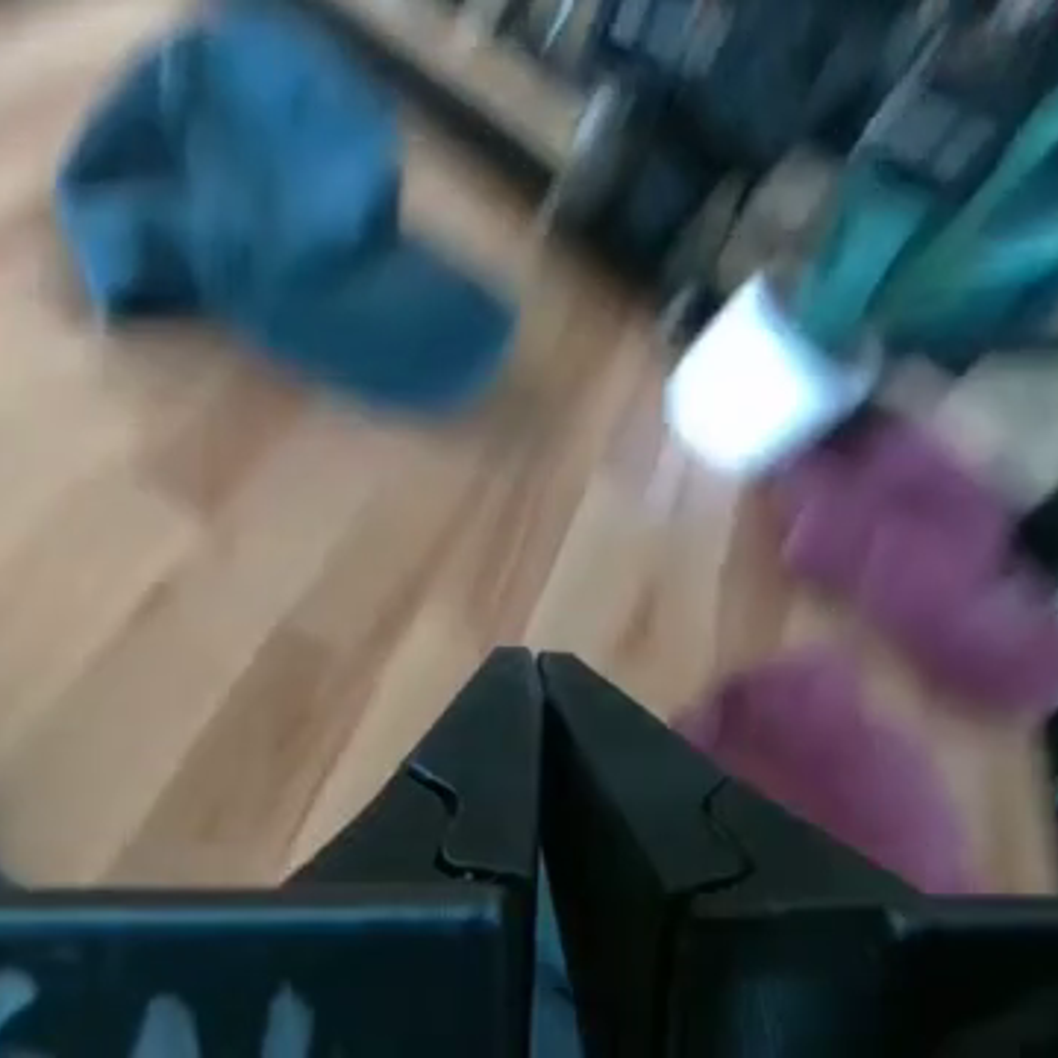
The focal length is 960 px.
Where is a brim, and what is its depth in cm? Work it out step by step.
Pixel: (392, 333)
Opposite edges: (335, 389), (428, 250)
Span in the image = √((428 − 335)² + (389 − 250)²) = 167 px
Physical span ≈ 8.1 cm
Depth = focal length × physical span / span in the image = 960 × 8.1 / 167 = 46.6 cm
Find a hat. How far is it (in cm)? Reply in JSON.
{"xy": [301, 263], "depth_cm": 41.3}
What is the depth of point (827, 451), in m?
0.576
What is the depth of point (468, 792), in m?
0.072
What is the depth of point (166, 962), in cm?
3.5
